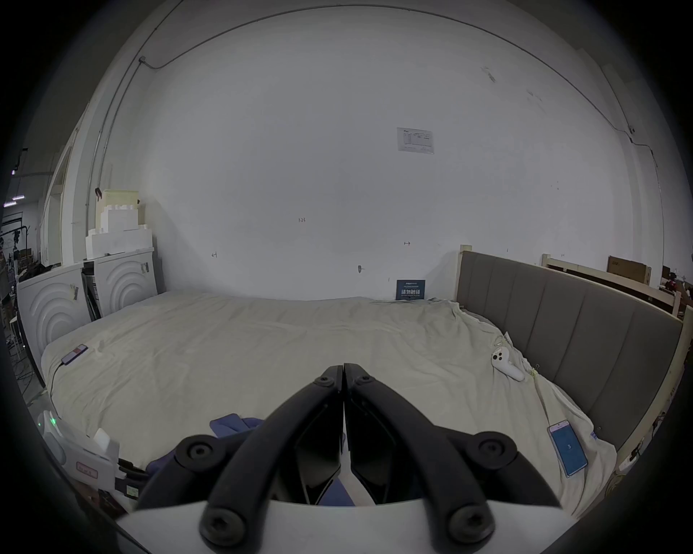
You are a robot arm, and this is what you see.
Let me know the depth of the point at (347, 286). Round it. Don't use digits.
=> One hundred twenty centimetres
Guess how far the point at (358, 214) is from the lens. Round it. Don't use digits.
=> One hundred twelve centimetres
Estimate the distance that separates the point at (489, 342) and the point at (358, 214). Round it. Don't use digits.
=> Ninety centimetres
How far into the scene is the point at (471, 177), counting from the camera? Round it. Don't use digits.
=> One hundred three centimetres
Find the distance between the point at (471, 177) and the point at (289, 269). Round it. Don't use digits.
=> One hundred twenty-eight centimetres
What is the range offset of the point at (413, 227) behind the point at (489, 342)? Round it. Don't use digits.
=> Fifty-three centimetres
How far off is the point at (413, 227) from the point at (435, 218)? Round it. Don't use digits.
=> Fourteen centimetres
